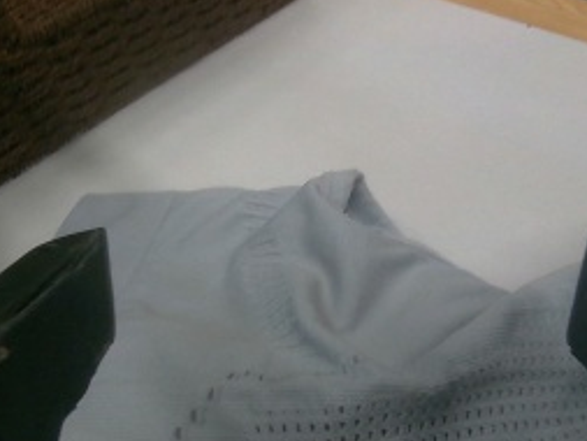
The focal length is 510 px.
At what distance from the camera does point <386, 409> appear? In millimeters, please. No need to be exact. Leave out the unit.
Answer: 115
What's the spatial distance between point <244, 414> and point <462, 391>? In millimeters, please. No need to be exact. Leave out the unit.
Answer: 52
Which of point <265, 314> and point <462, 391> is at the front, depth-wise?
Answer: point <462, 391>
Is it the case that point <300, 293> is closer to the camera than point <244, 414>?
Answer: No
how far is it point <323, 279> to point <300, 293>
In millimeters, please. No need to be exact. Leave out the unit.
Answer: 10
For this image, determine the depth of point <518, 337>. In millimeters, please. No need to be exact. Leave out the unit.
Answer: 131
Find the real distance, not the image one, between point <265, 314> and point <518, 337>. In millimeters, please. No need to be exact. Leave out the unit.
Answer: 78
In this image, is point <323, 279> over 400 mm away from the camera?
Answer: No
